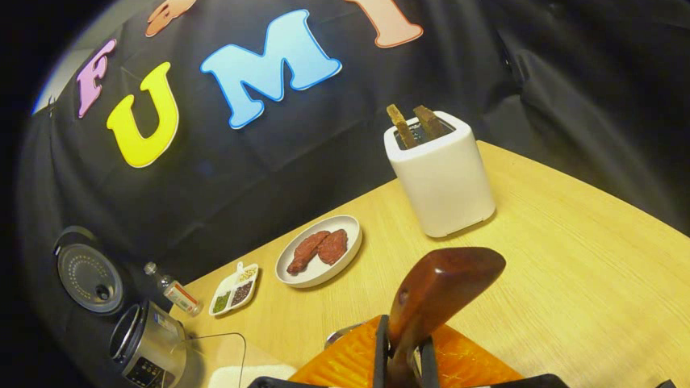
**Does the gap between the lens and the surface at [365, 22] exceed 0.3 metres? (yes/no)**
yes

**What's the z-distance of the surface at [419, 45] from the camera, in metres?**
0.648 metres

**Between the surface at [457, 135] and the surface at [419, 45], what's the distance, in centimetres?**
58.2 centimetres

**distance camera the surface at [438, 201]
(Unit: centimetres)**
32.4 centimetres

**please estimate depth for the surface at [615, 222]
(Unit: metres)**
0.184 metres

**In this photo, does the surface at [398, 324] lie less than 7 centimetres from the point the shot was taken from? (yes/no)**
no

